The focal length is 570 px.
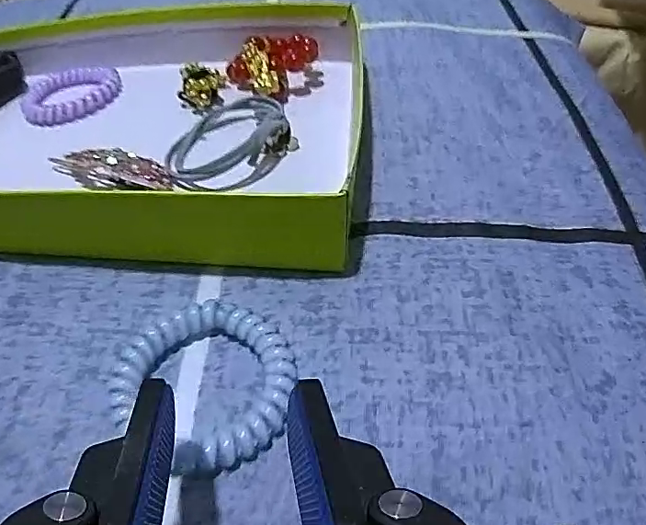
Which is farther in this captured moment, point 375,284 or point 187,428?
point 375,284

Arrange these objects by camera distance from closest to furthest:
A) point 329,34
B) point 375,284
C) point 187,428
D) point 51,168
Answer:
point 187,428 < point 375,284 < point 51,168 < point 329,34

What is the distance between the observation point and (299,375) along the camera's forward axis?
159mm

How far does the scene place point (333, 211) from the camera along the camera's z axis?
16.7 cm

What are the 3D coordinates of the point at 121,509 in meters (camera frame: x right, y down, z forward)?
(-0.029, 0.037, 0.075)

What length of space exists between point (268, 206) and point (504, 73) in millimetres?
176

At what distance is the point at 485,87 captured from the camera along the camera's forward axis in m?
0.263

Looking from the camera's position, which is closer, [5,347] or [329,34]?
[5,347]

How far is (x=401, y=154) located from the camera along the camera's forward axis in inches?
8.96

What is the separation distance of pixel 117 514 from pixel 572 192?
200mm

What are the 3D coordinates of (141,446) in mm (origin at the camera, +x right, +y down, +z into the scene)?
(-31, 32, 91)

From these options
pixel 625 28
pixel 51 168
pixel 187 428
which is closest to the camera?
pixel 187 428

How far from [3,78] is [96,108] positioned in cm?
6.9

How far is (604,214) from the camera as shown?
0.202m

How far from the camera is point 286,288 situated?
182 mm

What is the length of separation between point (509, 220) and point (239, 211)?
0.327 ft

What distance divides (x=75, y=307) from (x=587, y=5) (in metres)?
0.577

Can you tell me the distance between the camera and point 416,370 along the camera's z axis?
160 millimetres

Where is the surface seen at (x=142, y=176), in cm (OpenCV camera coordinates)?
(-7.1, -3.4, 21.4)

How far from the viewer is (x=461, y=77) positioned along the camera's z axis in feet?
0.884

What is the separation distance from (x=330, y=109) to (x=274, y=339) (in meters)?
0.129

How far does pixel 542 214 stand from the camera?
20.2 centimetres

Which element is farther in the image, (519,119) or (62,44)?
(62,44)
